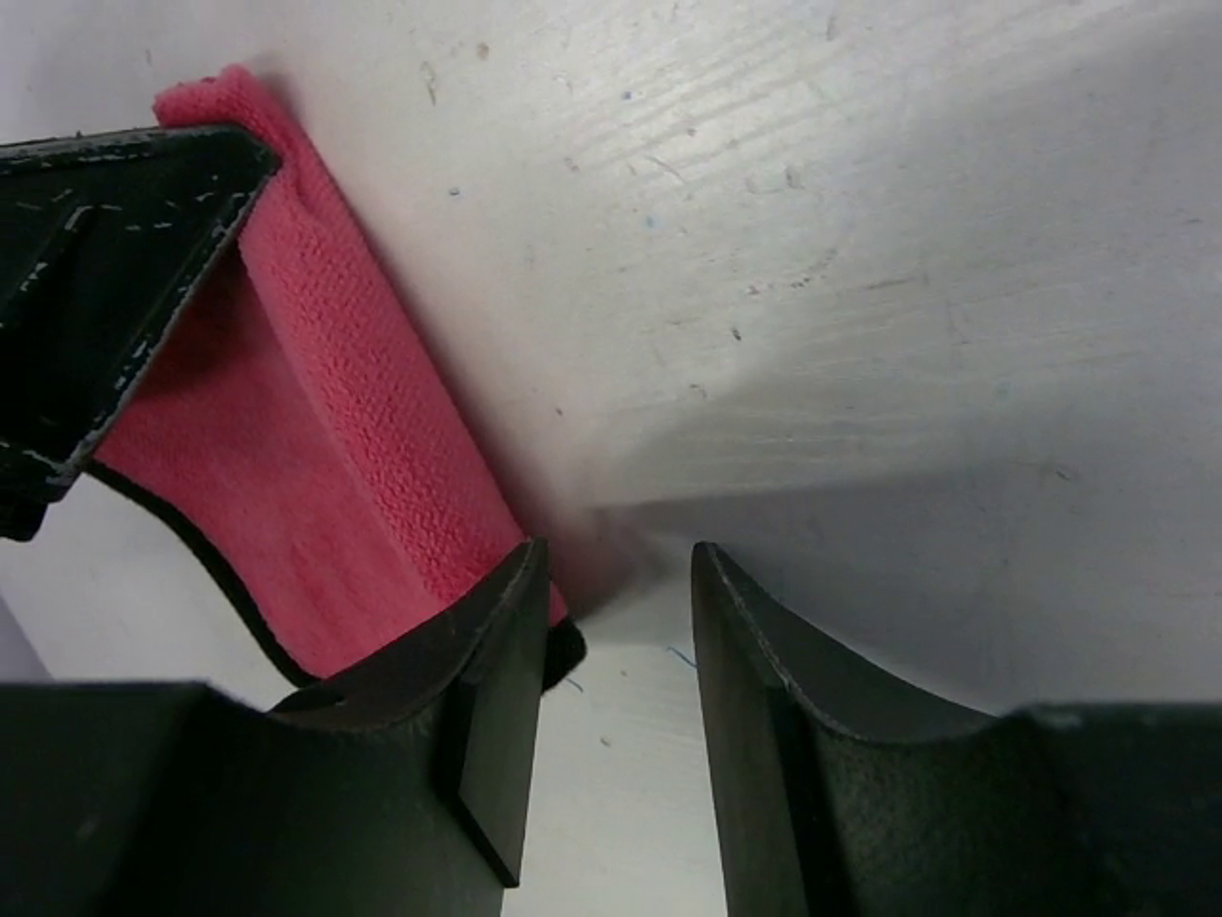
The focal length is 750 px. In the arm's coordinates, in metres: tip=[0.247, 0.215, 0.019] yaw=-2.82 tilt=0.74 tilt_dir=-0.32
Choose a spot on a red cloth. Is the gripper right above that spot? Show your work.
Red cloth: pixel (294, 421)
Going straight down, the gripper lands at: (654, 534)
Offset right in the image: about -0.105 m
Offset up in the image: about 0.005 m
Image right, in the arm's axes = (cos(yaw), sin(yaw)) = (cos(-2.82), sin(-2.82)) = (-0.949, -0.316)
Image up, in the arm's axes = (-sin(yaw), cos(yaw)) = (0.316, -0.949)
Move = offset right * image right + offset up * image up = -0.105 * (-0.949, -0.316) + 0.005 * (0.316, -0.949) = (0.101, 0.028) m
Goal = tip + move = (0.247, 0.215) + (0.101, 0.028) = (0.348, 0.243) m
Distance to move = sqrt(0.101^2 + 0.028^2) = 0.105 m
Lined up (within 0.02 m)? 0.105 >= 0.02, so no
